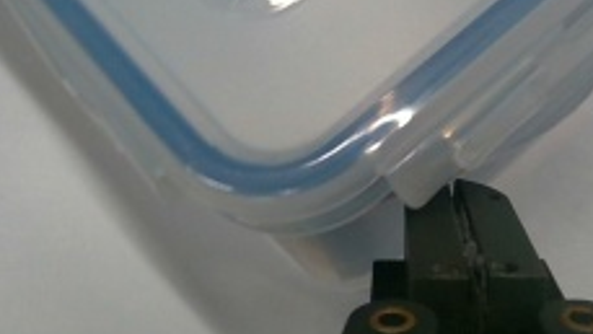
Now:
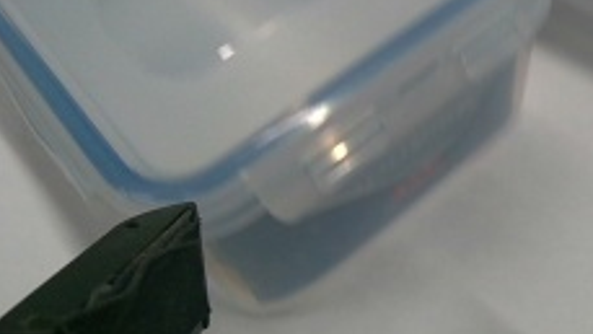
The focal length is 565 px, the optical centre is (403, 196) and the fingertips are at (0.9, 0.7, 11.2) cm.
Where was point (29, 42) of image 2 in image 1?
out of view
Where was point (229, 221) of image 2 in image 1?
[343, 211]
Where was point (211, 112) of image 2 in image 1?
[302, 65]
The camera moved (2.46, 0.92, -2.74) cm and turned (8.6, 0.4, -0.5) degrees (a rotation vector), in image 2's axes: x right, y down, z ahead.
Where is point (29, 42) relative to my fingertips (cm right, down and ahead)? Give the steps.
In image 1: out of view, so can't triangulate
Depth ≈ 13.6 cm
Right of the camera = (x - centre x) × depth / focal length = (29 - 403) × 13.6 / 565 = -9.0 cm
Down from the camera = (y - centre y) × depth / focal length = (42 - 196) × 13.6 / 565 = -3.7 cm
Offset = (right, down, depth) - fingertips = (-9.0, -3.7, 13.6) - (0.9, 0.7, 11.2) = (-9.9, -4.4, 2.4) cm
Between the fingers? no
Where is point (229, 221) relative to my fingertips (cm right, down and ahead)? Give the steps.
In image 1: (343, 211)
Lens distortion: small
Corrected for the turn = (343, 211) rotated by (-8.6, -0.4, 0.5) degrees = (338, 296)
Disparity in x = 338 - 229 = 109 px
Pixels from centre = 338 - 403 = -65 px
Depth = (focal length × move right - pixels from centre × move ahead) / disparity = (565 × 2.46 - (-65) × (-2.74)) / 109 = (1389.9 - 178.1) / 109 = 1211.8 / 109 = 11.1 cm
Right of the camera = (x - centre x) × depth / focal length = (229 - 403) × 11.1 / 565 = -3.4 cm
Down from the camera = (y - centre y) × depth / focal length = (221 - 196) × 11.1 / 565 = 0.5 cm
Offset = (right, down, depth) - fingertips = (-3.4, 0.5, 11.1) - (0.9, 0.7, 11.2) = (-4.3, -0.2, -0.1) cm
Between the fingers? maybe
